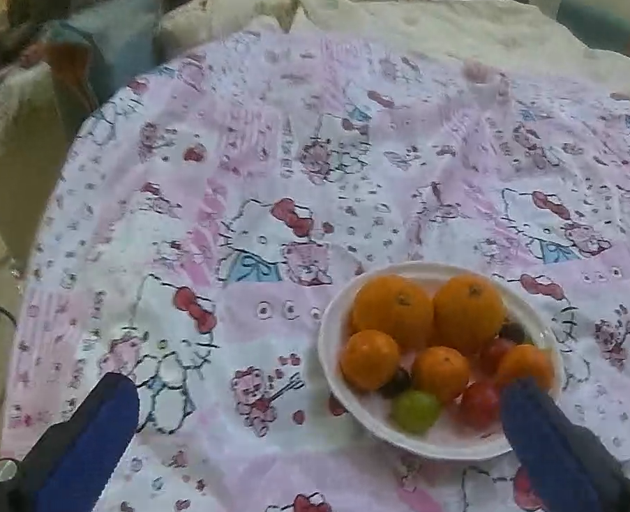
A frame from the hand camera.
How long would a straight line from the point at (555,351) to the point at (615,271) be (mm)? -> Approximately 160 millimeters
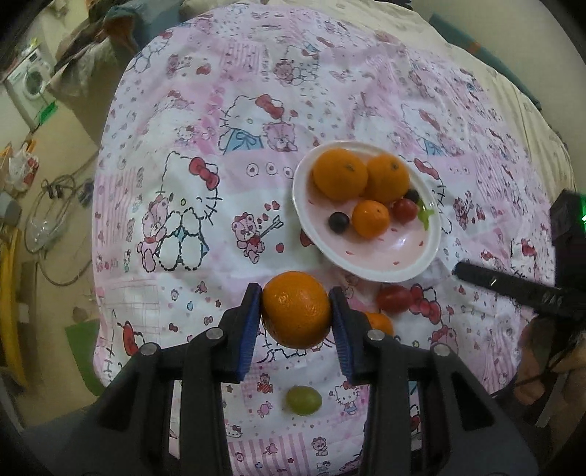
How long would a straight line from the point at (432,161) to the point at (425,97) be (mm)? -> Approximately 211 millimeters
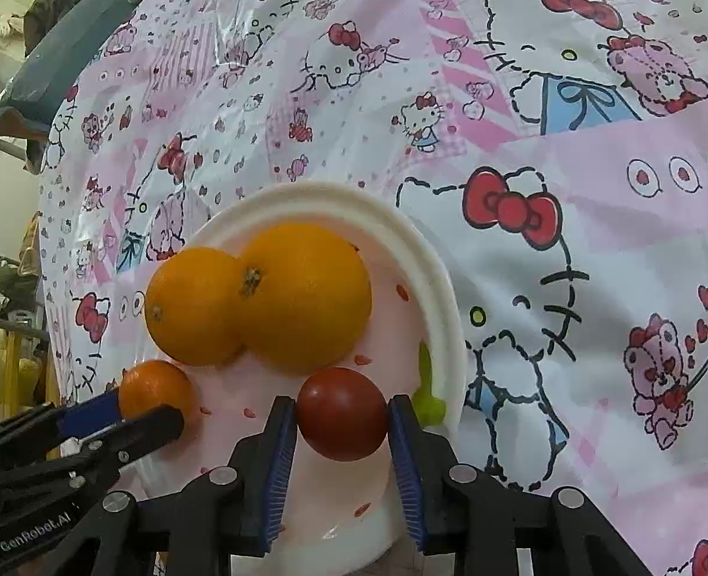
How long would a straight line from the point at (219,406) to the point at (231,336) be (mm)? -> Approximately 51 millimeters
